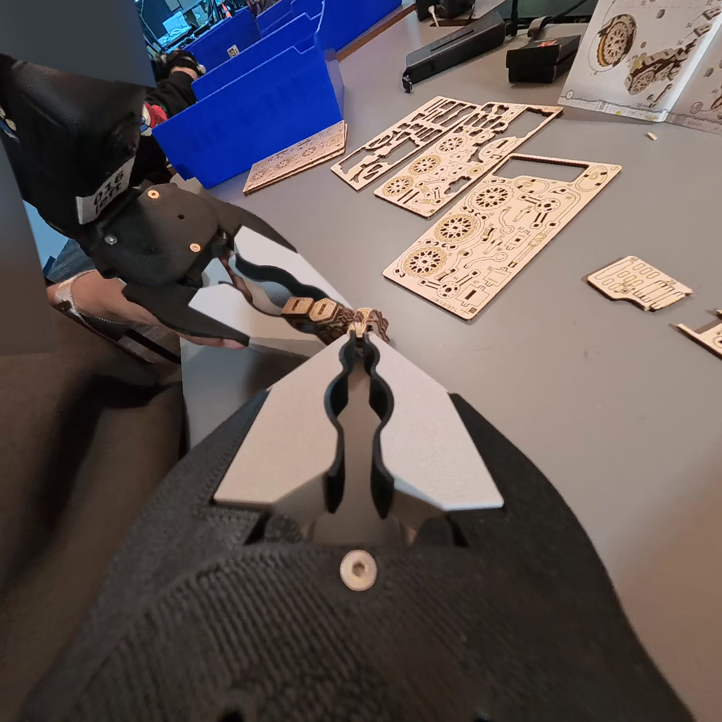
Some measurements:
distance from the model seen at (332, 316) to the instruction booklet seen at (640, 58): 30 cm.
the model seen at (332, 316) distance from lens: 20 cm.
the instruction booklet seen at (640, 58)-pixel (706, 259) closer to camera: Pixel (706, 259).
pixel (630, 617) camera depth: 11 cm.
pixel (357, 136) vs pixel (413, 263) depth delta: 17 cm.
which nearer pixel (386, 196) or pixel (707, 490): Pixel (707, 490).
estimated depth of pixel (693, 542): 11 cm.
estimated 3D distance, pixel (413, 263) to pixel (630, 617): 23 cm.
